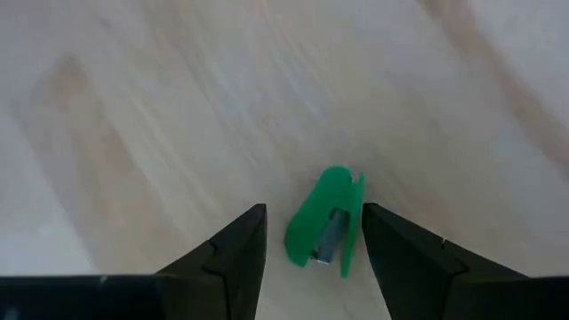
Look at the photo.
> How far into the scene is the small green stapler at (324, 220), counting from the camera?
4.3 inches.
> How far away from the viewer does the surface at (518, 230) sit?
4.1 inches.
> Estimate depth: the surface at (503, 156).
4.1 inches.
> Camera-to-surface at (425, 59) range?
4.4 inches.
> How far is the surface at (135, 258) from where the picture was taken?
5.2 inches.
